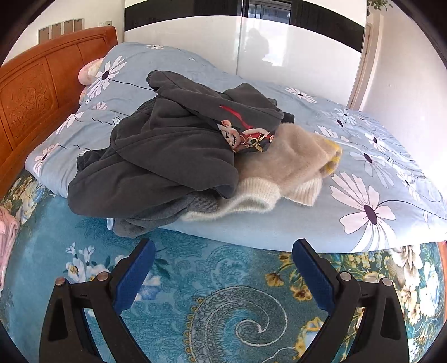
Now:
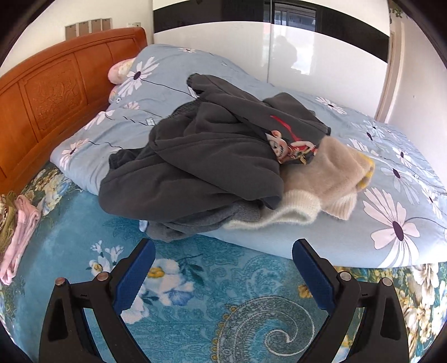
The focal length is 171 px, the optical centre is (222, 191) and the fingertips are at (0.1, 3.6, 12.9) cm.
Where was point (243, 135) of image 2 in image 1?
[195, 128]
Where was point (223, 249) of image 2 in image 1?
[186, 241]
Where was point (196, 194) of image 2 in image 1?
[152, 188]
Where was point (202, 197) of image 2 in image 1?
[157, 191]
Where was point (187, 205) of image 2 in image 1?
[144, 200]
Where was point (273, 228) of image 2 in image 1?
[232, 218]
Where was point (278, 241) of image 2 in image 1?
[237, 230]
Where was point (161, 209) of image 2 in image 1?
[121, 206]
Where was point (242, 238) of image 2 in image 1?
[201, 229]
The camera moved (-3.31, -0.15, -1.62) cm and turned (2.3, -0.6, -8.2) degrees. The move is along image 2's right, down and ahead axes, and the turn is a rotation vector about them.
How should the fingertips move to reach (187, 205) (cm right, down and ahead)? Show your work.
Match in image 1: (144, 200)
Lens distortion: too large to triangulate
Depth ≈ 25.2 cm
Right of the camera = (x - centre x) * depth / focal length = (187 - 222) * 25.2 / 171 = -5.2 cm
Down from the camera = (y - centre y) * depth / focal length = (205 - 191) * 25.2 / 171 = 2.1 cm
Offset = (right, down, depth) - fingertips = (-5.2, 2.1, 25.2) - (0.1, 3.6, 12.9) = (-5.3, -1.5, 12.3) cm
If I closed now, would that point be between the fingertips? no
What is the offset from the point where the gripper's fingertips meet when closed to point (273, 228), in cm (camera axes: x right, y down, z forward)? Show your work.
Match in image 1: (232, 218)
Lens distortion: too large to triangulate
Depth ≈ 30.8 cm
Right of the camera ≈ 9.7 cm
Down from the camera ≈ 7.1 cm
Offset = (right, down, depth) - fingertips = (9.7, 7.1, 30.8) - (0.1, 3.6, 12.9) = (9.6, 3.5, 17.9) cm
If I closed now, would that point be between the fingertips? no
